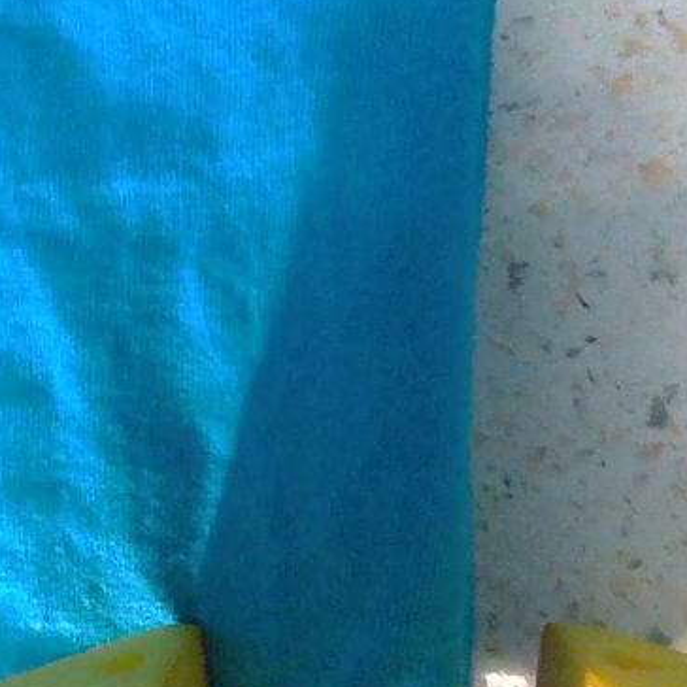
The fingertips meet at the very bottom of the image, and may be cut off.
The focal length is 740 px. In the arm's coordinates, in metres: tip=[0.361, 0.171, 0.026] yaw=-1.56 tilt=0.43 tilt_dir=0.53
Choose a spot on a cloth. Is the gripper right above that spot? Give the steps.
Cloth: at (117, 201)
Going straight down, the gripper lands at: (372, 663)
Error right in the picture ≈ -0.030 m
Error up in the picture ≈ 0.058 m
Picture right, in the arm's axes = (cos(yaw), sin(yaw)) = (cos(-1.56), sin(-1.56)) = (0.011, -1.000)
Picture up, in the arm's axes = (-sin(yaw), cos(yaw)) = (1.000, 0.011)
Move = error right * picture right + error up * picture up = -0.030 * (0.011, -1.000) + 0.058 * (1.000, 0.011) = (0.058, 0.031) m
Goal = tip + move = (0.361, 0.171) + (0.058, 0.031) = (0.419, 0.202) m
Distance to move = sqrt(0.058^2 + 0.031^2) = 0.066 m
Lined up (within 0.02 m)? 0.066 >= 0.02, so no
